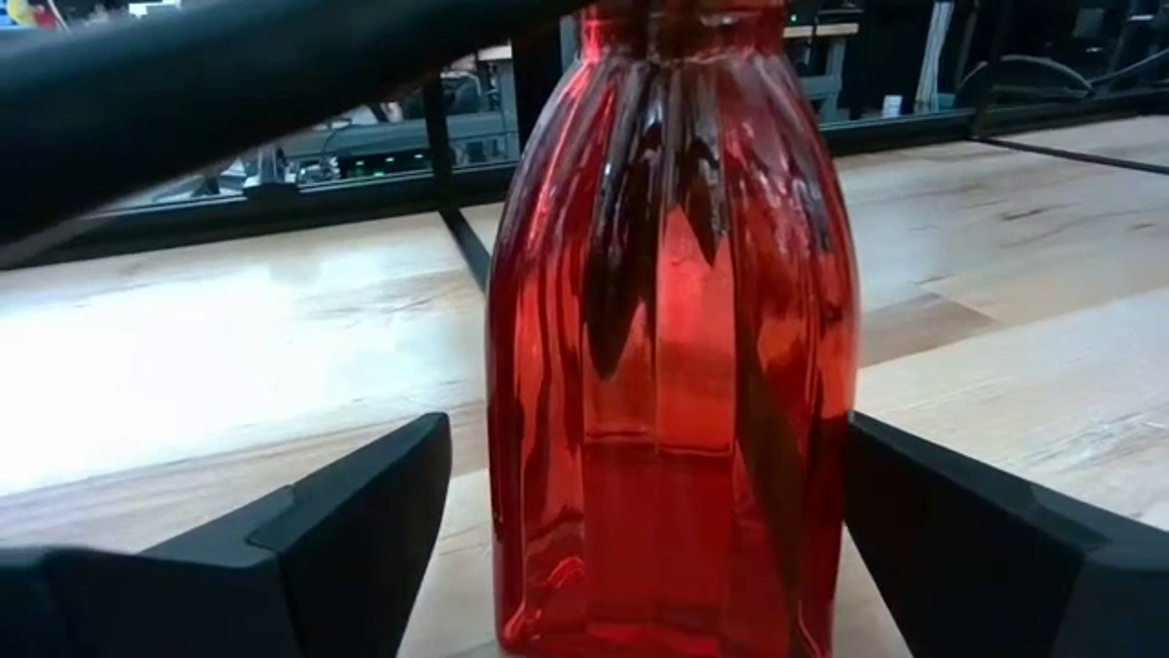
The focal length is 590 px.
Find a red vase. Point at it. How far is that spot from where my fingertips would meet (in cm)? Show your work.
Where the fingertips would meet: at (643, 438), depth ≈ 11.0 cm
Red vase: at (671, 298), depth ≈ 7.4 cm
Ahead = object depth - fingertip depth = 7.4 - 11.0 = -3.6 cm
Right of the fingertips ≈ 0.0 cm
Down from the fingertips ≈ -2.3 cm
Distance = √(ahead² + right² + down²) = √((-3.6)² + 0.0² + (-2.3)²) = 4.3 cm
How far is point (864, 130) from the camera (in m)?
0.41
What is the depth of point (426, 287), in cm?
23.3
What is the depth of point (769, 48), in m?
0.07
